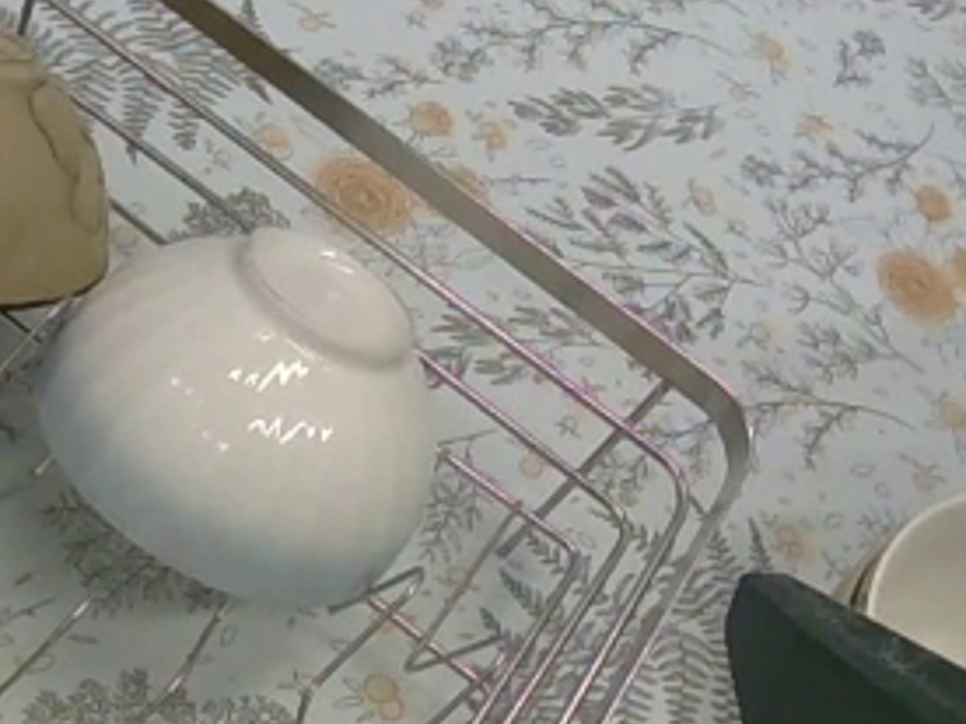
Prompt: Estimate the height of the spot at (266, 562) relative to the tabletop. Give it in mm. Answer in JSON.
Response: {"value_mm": 91}

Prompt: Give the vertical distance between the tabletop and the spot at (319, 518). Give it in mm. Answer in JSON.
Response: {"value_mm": 100}

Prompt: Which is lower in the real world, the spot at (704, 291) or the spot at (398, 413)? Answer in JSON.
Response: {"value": "spot at (704, 291)"}

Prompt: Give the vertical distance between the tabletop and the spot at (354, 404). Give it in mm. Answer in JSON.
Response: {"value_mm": 113}

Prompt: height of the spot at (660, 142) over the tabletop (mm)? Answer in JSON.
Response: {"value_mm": 0}

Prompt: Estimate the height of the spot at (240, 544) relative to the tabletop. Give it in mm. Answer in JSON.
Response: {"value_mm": 95}

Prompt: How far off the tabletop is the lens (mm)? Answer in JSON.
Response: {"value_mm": 409}

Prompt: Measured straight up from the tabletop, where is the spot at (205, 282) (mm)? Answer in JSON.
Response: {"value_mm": 115}

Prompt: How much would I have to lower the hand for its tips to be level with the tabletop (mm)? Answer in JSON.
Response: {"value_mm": 275}

